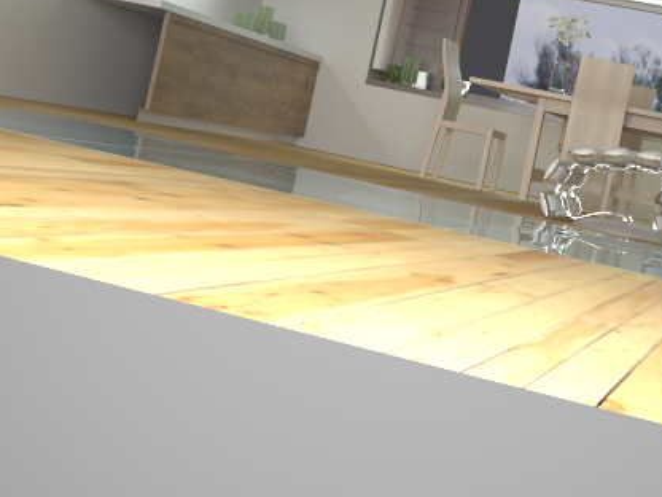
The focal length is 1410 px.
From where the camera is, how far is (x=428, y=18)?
40.0 ft

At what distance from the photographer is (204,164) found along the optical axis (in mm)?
5162

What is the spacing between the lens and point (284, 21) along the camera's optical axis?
40.1 feet

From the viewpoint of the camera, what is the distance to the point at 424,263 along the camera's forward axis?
2887 millimetres

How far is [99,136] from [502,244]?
2.23m

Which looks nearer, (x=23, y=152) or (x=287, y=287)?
(x=287, y=287)

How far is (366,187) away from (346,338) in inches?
181

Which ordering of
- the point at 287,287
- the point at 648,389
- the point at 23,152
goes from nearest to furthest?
the point at 648,389, the point at 287,287, the point at 23,152

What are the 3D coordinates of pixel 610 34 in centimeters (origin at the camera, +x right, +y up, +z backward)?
(237, 181, -1178)

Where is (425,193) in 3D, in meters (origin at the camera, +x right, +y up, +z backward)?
(0.47, 0.27, -7.00)

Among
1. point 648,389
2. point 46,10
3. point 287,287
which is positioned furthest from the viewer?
point 46,10

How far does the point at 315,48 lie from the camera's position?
12.1m

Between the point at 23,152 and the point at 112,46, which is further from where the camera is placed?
the point at 112,46

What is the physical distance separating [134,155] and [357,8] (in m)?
7.48

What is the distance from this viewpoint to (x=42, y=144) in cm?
433

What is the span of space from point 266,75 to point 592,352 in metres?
9.22

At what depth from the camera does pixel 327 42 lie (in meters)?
12.1

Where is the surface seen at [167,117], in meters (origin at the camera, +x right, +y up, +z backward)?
(-1.12, 0.90, -9.71)

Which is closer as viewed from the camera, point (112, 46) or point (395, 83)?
point (112, 46)

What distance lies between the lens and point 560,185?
7.11 metres

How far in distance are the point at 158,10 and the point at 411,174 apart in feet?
7.57

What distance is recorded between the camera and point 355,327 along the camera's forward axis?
1759mm

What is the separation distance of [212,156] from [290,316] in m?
4.34
